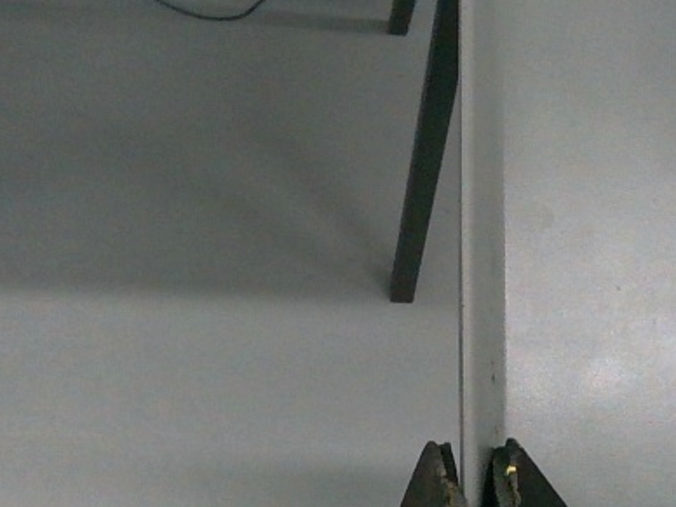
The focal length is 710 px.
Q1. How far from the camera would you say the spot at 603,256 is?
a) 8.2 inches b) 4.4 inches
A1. b) 4.4 inches

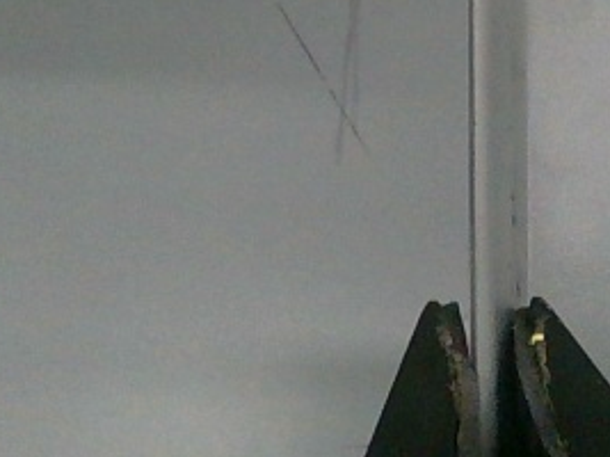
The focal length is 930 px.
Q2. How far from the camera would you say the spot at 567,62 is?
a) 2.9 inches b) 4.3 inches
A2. b) 4.3 inches

